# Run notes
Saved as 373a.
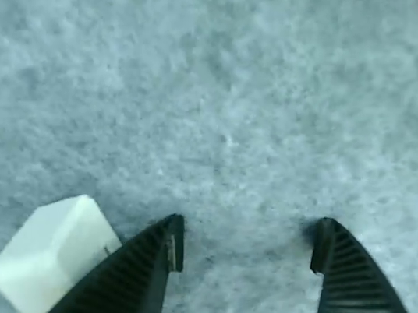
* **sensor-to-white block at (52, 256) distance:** 8.2 cm
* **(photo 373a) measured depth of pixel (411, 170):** 9.9 cm
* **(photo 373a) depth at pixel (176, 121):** 9.3 cm
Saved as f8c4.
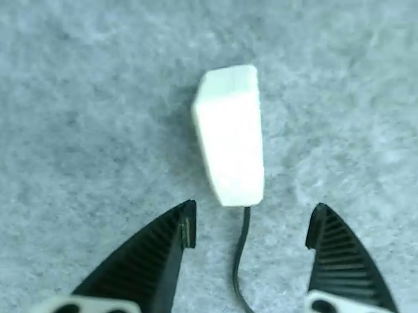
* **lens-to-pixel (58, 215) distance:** 17.2 cm
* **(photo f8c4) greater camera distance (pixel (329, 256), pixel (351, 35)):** pixel (351, 35)
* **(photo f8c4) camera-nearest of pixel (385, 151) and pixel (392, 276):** pixel (385, 151)
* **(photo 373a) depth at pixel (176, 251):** 10.2 cm
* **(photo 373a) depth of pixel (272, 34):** 8.5 cm
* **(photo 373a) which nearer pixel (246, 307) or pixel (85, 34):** pixel (85, 34)
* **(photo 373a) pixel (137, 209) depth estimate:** 10.3 cm
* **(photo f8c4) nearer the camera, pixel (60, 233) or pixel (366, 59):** pixel (366, 59)
